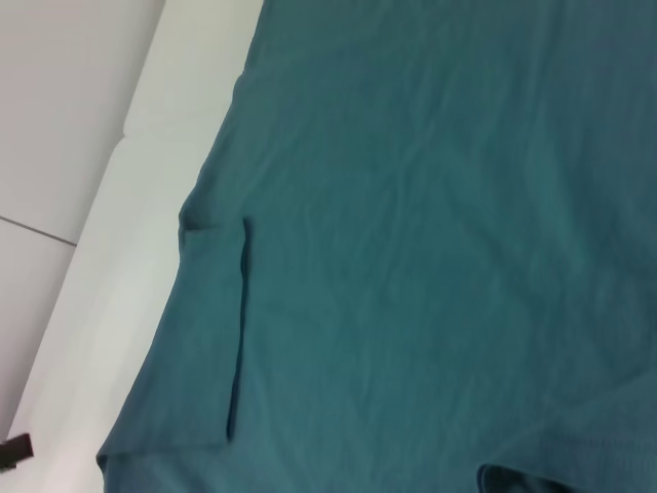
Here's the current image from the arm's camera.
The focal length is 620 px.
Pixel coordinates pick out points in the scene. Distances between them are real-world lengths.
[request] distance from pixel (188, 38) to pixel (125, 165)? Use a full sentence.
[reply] The segment joining pixel (188, 38) and pixel (125, 165) has a length of 6.9 inches.
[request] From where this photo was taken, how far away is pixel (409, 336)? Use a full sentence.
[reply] The camera is separated from pixel (409, 336) by 14.3 inches.
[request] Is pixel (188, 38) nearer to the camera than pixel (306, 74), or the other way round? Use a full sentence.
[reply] Pixel (306, 74) and pixel (188, 38) differ in depth, and the closer of them is pixel (306, 74).
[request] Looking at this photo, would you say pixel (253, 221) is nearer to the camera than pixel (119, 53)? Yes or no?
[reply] Yes
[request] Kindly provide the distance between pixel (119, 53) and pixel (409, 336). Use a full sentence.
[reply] The 3D distance between pixel (119, 53) and pixel (409, 336) comes to 26.4 inches.
